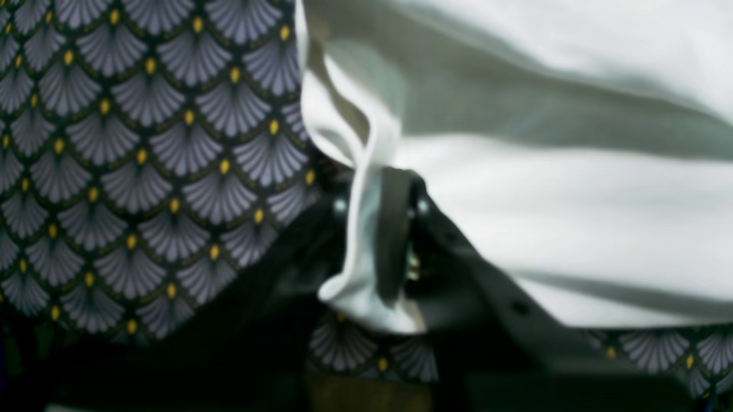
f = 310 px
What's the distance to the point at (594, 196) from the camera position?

Looks like 122 millimetres.

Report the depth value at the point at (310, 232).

I'd estimate 84 millimetres.

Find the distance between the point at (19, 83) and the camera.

Somewhere near 145 millimetres.

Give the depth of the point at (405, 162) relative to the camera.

Looks like 123 millimetres.

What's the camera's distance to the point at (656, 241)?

Estimated at 119 millimetres.

